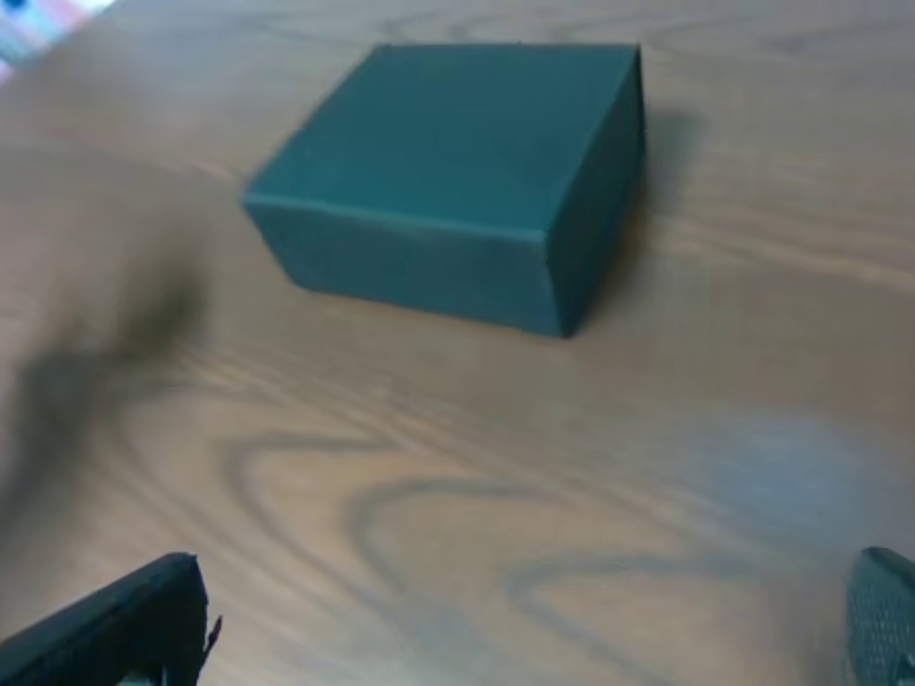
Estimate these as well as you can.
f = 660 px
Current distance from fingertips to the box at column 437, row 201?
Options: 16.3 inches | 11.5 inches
11.5 inches
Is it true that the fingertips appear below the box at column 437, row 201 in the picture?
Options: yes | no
yes
